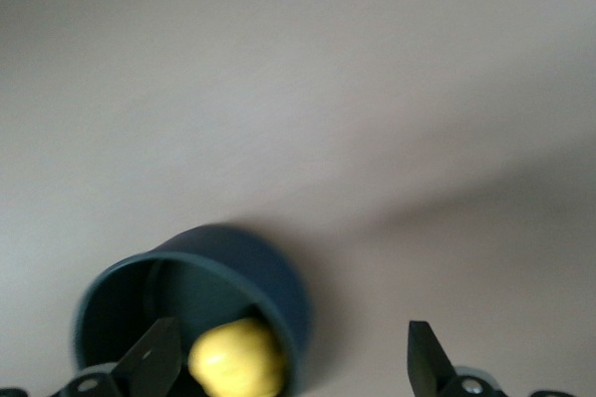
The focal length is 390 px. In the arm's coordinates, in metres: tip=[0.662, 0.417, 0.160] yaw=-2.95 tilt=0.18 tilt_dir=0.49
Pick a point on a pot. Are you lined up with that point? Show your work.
Pot: pixel (274, 288)
Going straight down, the gripper lands at: (342, 227)
Offset right in the picture ~ -0.043 m
Offset up in the picture ~ -0.031 m
Picture right, in the arm's axes = (cos(yaw), sin(yaw)) = (cos(-2.95), sin(-2.95)) = (-0.982, -0.190)
Picture up, in the arm's axes = (-sin(yaw), cos(yaw)) = (0.190, -0.982)
Move = offset right * picture right + offset up * picture up = -0.043 * (-0.982, -0.190) + (-0.031) * (0.190, -0.982) = (0.036, 0.039) m
Goal = tip + move = (0.662, 0.417) + (0.036, 0.039) = (0.698, 0.456) m
Distance to move = sqrt(0.036**2 + 0.039**2) = 0.053 m
Lined up (within 0.02 m)? 0.053 >= 0.02, so no
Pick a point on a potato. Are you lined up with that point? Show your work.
Potato: pixel (238, 363)
Going straight down, the gripper lands at: (342, 227)
Offset right in the picture ~ -0.069 m
Offset up in the picture ~ -0.086 m
Picture right, in the arm's axes = (cos(yaw), sin(yaw)) = (cos(-2.95), sin(-2.95)) = (-0.982, -0.190)
Picture up, in the arm's axes = (-sin(yaw), cos(yaw)) = (0.190, -0.982)
Move = offset right * picture right + offset up * picture up = -0.069 * (-0.982, -0.190) + (-0.086) * (0.190, -0.982) = (0.051, 0.098) m
Goal = tip + move = (0.662, 0.417) + (0.051, 0.098) = (0.713, 0.515) m
Distance to move = sqrt(0.051**2 + 0.098**2) = 0.110 m
Lined up (within 0.02 m)? 0.110 >= 0.02, so no
